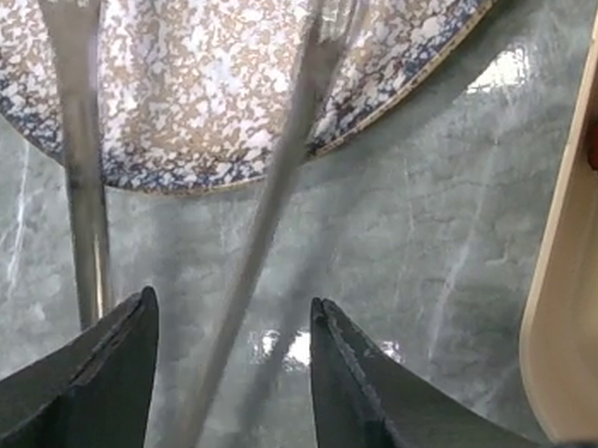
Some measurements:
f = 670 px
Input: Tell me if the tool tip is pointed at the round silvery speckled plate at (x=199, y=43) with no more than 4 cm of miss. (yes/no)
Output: Yes.
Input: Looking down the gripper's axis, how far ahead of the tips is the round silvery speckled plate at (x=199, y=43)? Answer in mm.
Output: Roughly 131 mm.
